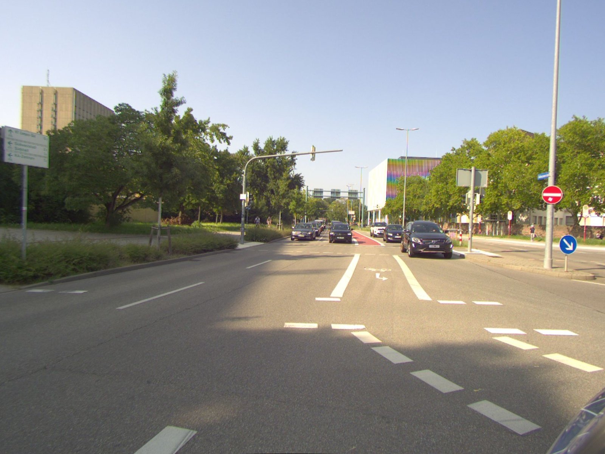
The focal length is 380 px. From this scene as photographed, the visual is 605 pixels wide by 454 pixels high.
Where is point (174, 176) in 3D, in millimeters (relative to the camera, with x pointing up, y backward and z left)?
(1770, -13486, 4648)

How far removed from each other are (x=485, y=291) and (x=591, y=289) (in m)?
2.67

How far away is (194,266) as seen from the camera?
12.0 metres

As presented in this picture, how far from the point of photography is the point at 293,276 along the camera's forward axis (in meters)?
10.3

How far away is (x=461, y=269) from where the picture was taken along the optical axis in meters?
12.6

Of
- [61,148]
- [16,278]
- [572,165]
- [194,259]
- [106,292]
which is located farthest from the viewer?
[572,165]

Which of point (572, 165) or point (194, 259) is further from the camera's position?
point (572, 165)

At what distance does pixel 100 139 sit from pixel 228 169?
49.7 feet

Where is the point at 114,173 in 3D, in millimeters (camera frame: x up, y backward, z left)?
(2859, -20331, 10358)

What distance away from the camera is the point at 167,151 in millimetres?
13230

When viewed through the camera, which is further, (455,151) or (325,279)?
(455,151)

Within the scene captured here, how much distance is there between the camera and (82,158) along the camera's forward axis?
19.5 meters

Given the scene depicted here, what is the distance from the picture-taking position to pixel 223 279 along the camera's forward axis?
379 inches

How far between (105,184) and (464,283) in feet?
74.2

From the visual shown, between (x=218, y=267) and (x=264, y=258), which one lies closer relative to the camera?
(x=218, y=267)

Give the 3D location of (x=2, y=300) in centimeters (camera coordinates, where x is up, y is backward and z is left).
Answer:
(-127, -658, 537)

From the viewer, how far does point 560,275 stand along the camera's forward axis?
11.3 metres

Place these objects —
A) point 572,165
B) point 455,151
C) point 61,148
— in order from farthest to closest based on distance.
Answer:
1. point 455,151
2. point 572,165
3. point 61,148

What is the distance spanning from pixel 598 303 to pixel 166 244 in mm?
13393

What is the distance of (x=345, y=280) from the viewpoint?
9.75 m

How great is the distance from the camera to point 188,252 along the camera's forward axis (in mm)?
15066

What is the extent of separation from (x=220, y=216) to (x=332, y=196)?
22.7m

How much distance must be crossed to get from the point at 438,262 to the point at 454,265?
933mm
